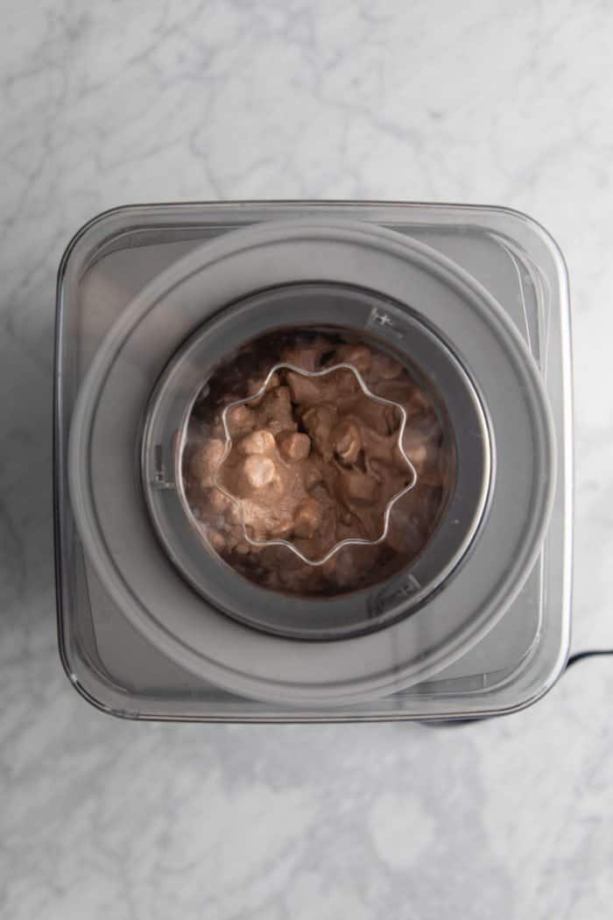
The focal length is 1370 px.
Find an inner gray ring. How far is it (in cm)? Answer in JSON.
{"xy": [417, 363], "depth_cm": 56.9}
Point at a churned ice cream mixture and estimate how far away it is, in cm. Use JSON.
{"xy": [315, 463], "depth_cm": 57.7}
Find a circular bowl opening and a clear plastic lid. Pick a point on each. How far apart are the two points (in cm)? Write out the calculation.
Circular bowl opening: pixel (315, 463), depth ≈ 57.7 cm
Clear plastic lid: pixel (313, 461), depth ≈ 57.7 cm
Difference in the image plane ≈ 0.1 cm
Depth difference = 57.7 - 57.7 = 0.0 cm
Straight-line distance = √(difference in the image plane² + depth difference²) = √(0.1² + 0.0²) = 0.1 cm
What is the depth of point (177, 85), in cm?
73.0
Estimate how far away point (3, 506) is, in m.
0.721
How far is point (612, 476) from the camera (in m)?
0.724
